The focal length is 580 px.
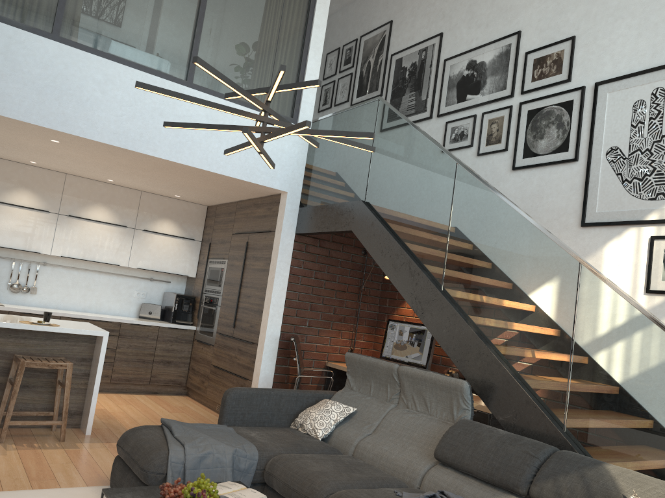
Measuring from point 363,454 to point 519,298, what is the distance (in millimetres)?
1409

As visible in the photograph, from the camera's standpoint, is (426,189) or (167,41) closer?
(426,189)

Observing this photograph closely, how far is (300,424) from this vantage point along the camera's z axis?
4157 millimetres

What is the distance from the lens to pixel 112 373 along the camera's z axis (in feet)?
21.6

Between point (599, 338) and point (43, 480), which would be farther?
point (43, 480)

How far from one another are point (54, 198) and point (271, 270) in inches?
108

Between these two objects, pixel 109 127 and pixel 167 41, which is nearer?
pixel 109 127

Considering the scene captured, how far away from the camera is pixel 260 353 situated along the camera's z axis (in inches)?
223

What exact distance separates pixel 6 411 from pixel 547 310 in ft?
13.3

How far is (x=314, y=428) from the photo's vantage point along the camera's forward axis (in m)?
4.03

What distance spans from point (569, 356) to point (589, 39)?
116 inches

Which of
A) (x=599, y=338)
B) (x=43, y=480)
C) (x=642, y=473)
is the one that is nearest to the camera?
(x=642, y=473)

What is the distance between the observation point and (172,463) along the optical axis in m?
3.11

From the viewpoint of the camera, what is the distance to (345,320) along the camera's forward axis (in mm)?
6196

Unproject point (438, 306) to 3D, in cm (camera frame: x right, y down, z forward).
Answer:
(74, 40, 402)

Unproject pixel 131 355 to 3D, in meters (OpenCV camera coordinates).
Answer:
(-2.34, 1.24, 6.69)

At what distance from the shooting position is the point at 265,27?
5.71m

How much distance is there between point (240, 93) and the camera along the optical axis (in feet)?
8.38

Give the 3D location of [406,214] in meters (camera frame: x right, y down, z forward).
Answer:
(0.59, -0.27, 4.54)

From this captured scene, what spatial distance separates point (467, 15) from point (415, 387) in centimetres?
414

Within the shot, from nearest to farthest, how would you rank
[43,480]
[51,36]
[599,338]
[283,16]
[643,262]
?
[599,338] → [43,480] → [643,262] → [51,36] → [283,16]

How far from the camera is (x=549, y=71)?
199 inches

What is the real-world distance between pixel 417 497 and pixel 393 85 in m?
5.18
